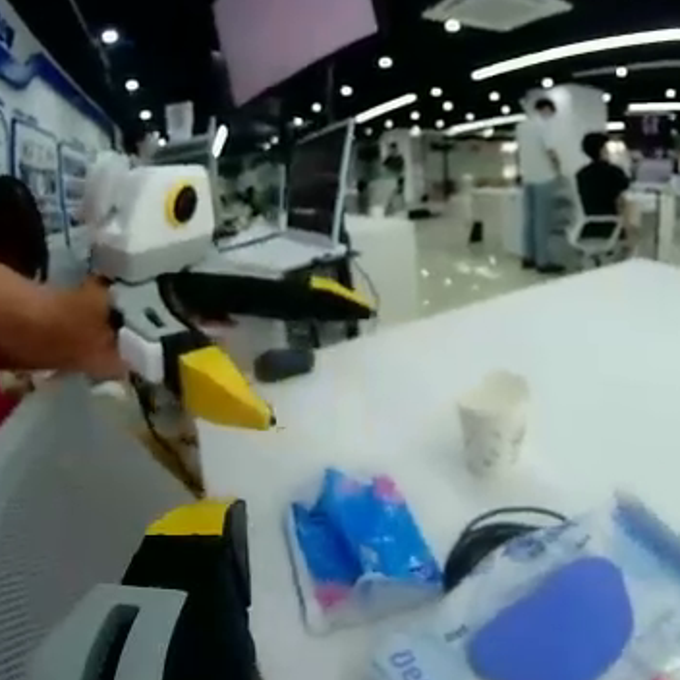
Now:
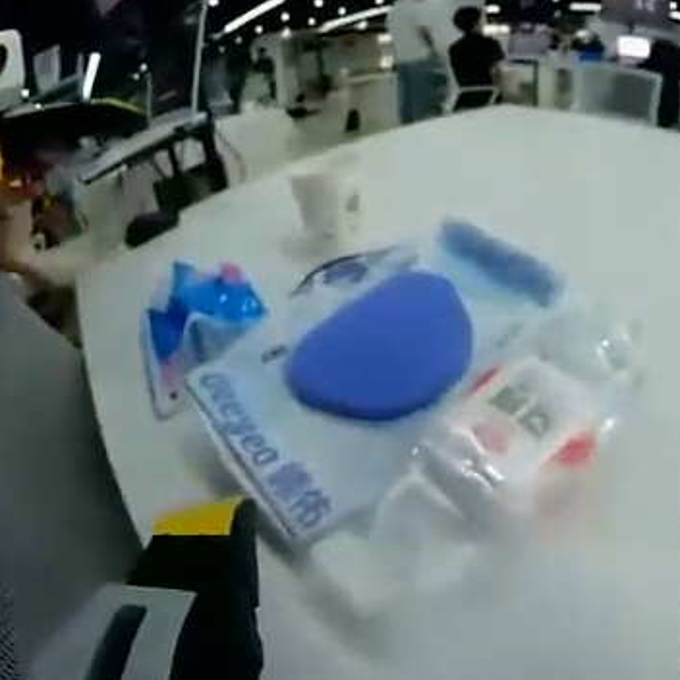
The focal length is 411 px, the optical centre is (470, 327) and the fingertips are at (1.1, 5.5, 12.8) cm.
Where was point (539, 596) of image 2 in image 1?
out of view
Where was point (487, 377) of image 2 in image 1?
out of view
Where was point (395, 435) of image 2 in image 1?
out of view
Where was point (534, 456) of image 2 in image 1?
out of view
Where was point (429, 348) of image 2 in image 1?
[595, 636]
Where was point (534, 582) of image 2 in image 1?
out of view
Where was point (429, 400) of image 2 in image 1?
out of view
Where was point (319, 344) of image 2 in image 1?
[500, 631]
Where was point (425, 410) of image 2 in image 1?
out of view
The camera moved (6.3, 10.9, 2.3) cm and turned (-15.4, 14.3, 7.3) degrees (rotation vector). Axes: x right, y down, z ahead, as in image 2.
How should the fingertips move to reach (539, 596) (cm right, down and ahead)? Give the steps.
Same point in image 1: out of view, so can't triangulate
Estimated depth: about 13.2 cm
Right of the camera: about 2.7 cm
Down from the camera: about 10.4 cm
From the fingertips = (right, down, depth) - fingertips = (2.7, 10.4, 13.2) - (1.1, 5.5, 12.8) = (1.6, 4.9, 0.4) cm
Between the fingers? no
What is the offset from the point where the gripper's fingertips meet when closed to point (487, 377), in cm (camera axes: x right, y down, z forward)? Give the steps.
Same point in image 1: out of view, so can't triangulate
Estimated depth: about 15.9 cm
Right of the camera = (x - centre x) * depth / focal length = (487 - 470) * 15.9 / 411 = 0.7 cm
Down from the camera = (y - centre y) * depth / focal length = (377 - 327) * 15.9 / 411 = 1.9 cm
From the fingertips = (right, down, depth) - fingertips = (0.7, 1.9, 15.9) - (1.1, 5.5, 12.8) = (-0.4, -3.6, 3.1) cm
Between the fingers? no
